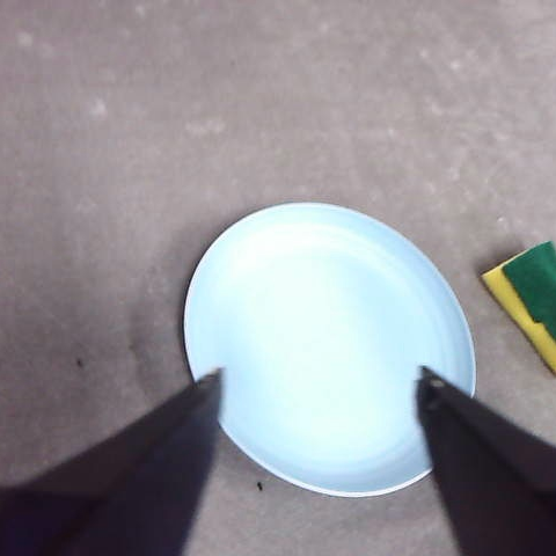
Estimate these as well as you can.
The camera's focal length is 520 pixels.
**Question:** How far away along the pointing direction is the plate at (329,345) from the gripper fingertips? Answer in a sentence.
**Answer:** Looking down the gripper's axis, the fingertips are behind the plate at (329,345) by 0.202 metres.

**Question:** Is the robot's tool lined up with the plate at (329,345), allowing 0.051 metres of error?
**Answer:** No

